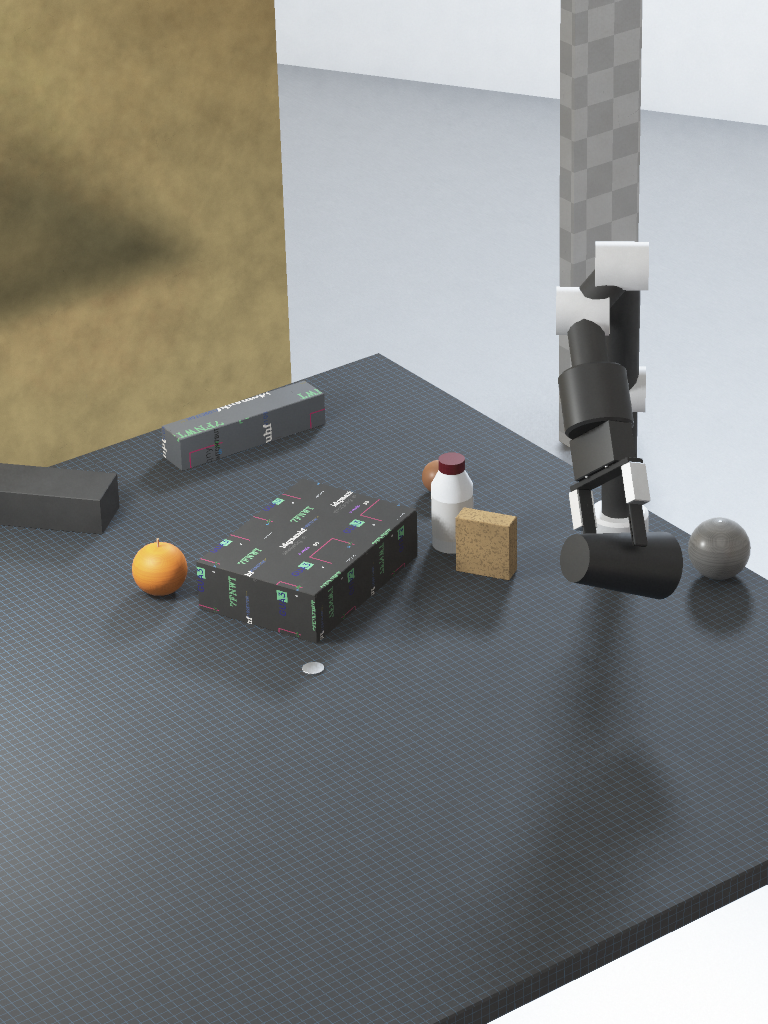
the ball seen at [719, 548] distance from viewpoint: 3.3 m
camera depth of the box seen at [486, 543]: 3.4 m
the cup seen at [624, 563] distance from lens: 3.1 m
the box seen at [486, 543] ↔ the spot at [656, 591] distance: 0.3 m
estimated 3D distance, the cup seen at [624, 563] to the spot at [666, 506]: 2.0 m
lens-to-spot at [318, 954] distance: 2.8 m
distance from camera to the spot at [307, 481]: 3.5 m
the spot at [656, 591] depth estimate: 3.1 m
